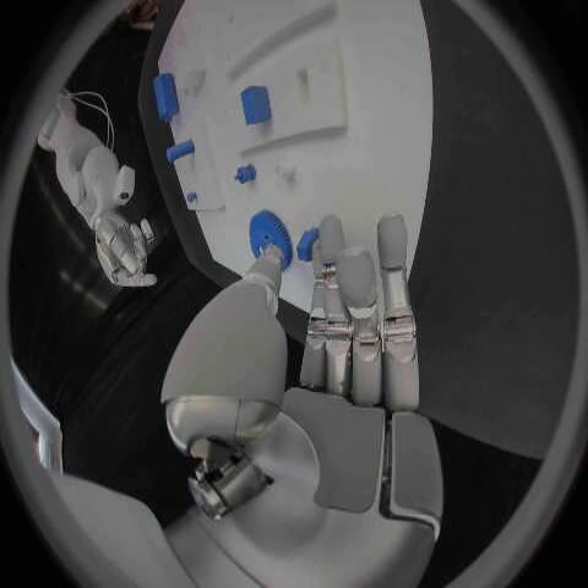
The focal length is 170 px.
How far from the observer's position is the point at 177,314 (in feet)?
3.031

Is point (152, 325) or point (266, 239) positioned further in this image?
point (152, 325)

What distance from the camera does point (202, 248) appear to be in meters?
0.393

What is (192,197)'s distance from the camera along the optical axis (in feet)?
0.754

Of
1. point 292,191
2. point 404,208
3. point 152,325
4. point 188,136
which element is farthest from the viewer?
point 152,325

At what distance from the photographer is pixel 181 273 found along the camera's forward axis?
120.0 cm

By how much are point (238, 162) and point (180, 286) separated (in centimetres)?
128.3

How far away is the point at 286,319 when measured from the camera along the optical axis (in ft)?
0.940

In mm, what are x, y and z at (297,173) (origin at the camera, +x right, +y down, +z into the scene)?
(2, -82, 125)

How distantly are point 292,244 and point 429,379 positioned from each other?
210 millimetres

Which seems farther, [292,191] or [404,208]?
[292,191]

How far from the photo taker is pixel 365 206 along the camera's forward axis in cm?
10.7

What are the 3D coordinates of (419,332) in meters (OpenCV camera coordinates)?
(0.124, 0.031, 0.134)

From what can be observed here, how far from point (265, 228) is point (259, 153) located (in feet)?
0.203

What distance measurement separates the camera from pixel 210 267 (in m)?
0.428

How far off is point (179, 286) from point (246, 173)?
1312 mm

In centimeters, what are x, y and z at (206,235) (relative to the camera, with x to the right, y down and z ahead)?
(-19.6, -10.3, 32.5)

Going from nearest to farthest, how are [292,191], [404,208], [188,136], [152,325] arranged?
[404,208]
[292,191]
[188,136]
[152,325]

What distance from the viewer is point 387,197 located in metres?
0.094

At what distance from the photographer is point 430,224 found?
86 mm

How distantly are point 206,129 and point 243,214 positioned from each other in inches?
4.29

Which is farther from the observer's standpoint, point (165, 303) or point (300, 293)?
point (165, 303)

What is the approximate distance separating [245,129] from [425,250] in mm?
180
